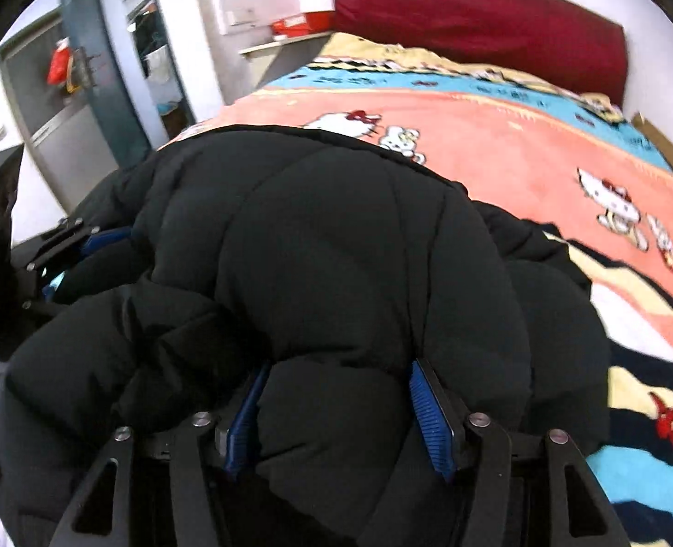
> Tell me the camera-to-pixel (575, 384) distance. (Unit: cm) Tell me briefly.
Roughly 9.5 centimeters from the viewpoint.
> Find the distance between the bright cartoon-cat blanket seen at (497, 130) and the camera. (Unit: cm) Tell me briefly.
That's 46.5 centimeters.
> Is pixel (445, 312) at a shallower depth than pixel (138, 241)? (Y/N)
Y
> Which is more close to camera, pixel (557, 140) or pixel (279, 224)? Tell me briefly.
The closer one is pixel (279, 224).
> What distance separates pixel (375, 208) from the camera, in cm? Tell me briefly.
Somewhere near 11.4 centimeters.
